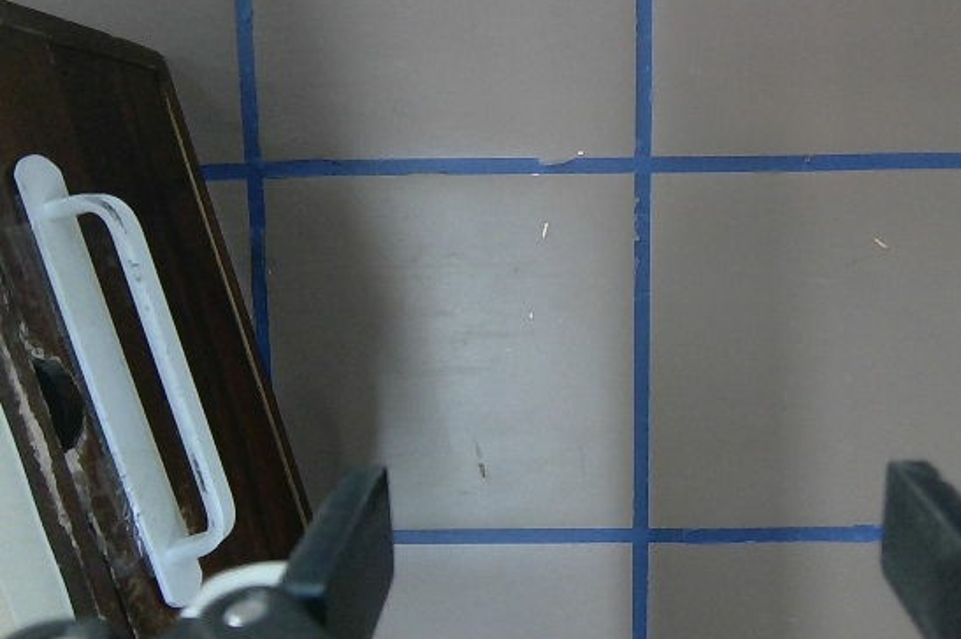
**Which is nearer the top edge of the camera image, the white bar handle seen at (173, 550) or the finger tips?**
The finger tips

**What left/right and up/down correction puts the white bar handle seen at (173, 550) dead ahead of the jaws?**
Left by 19.0 cm, down by 11.5 cm

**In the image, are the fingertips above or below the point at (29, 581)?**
Above

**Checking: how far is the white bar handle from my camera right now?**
About 35.5 cm

